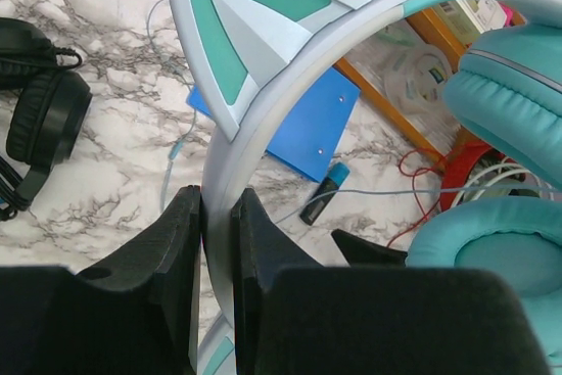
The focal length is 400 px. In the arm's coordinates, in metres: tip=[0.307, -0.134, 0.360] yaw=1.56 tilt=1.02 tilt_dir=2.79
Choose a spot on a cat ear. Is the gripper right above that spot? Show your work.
Cat ear: at (249, 6)
Spot straight below the gripper: (83, 177)
Gap right in the image ≈ -0.016 m, ignoring height (the point only appears right of the landing spot because of the viewpoint)
Gap up in the image ≈ 0.052 m
Image right, in the arm's axes = (cos(yaw), sin(yaw)) = (cos(1.56), sin(1.56)) = (0.011, 1.000)
Image up, in the arm's axes = (-sin(yaw), cos(yaw)) = (-1.000, 0.011)
Move = gap right × image right + gap up × image up = -0.016 × (0.011, 1.000) + 0.052 × (-1.000, 0.011) = (-0.052, -0.015) m
New position = tip + move = (0.307, -0.134) + (-0.052, -0.015) = (0.255, -0.149) m
Length of the move = √((-0.052)² + (-0.015)²) = 0.054 m
Lined up (within 0.02 m)? 0.054 ≥ 0.02, so no
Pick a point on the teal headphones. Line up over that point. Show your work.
Teal headphones: at (266, 19)
Spot straight below the gripper: (83, 177)
Gap right in the image ≈ -0.011 m, ignoring height (the point only appears right of the landing spot because of the viewpoint)
Gap up in the image ≈ 0.049 m
Image right, in the arm's axes = (cos(yaw), sin(yaw)) = (cos(1.56), sin(1.56)) = (0.011, 1.000)
Image up, in the arm's axes = (-sin(yaw), cos(yaw)) = (-1.000, 0.011)
Move = gap right × image right + gap up × image up = -0.011 × (0.011, 1.000) + 0.049 × (-1.000, 0.011) = (-0.049, -0.010) m
New position = tip + move = (0.307, -0.134) + (-0.049, -0.010) = (0.258, -0.144) m
Length of the move = √((-0.049)² + (-0.010)²) = 0.050 m
Lined up already (within 0.02 m)? 0.050 ≥ 0.02, so no
